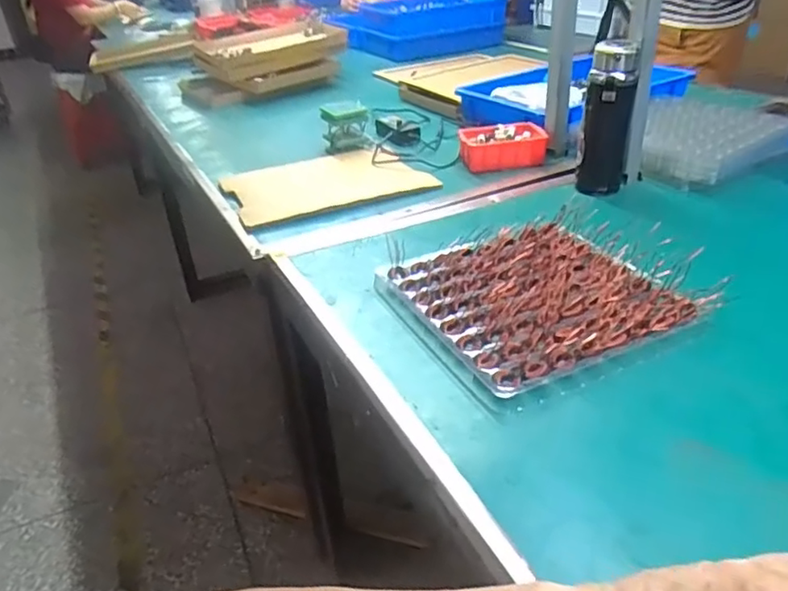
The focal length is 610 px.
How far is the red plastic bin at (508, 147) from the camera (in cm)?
113.6
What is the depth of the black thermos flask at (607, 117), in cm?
96.0
